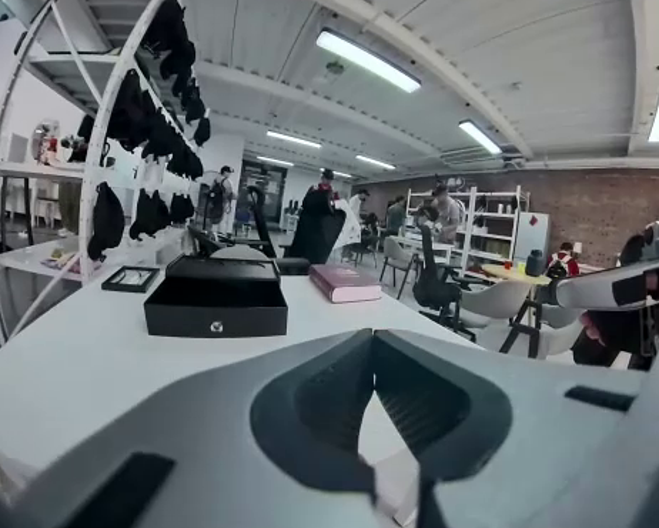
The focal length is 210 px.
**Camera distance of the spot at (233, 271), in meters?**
0.490 m

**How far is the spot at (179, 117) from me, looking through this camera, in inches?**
55.8 in

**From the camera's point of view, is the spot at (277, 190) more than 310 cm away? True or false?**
true

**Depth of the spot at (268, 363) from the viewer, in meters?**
0.074 m

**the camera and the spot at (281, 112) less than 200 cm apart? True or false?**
false

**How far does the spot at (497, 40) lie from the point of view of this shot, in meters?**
0.950 m

